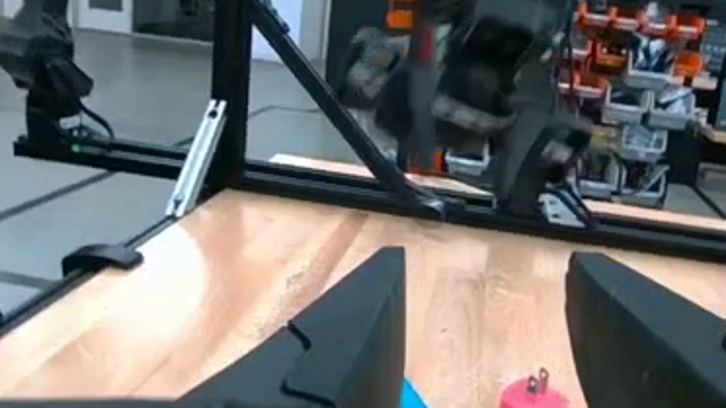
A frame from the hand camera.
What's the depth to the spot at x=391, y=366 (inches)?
3.4in
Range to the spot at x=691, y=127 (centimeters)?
218.6cm
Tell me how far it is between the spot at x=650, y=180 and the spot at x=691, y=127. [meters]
0.241m
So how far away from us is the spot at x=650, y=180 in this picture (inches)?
89.5in
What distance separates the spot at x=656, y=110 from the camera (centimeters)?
216.8cm
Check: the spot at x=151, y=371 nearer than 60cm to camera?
Yes
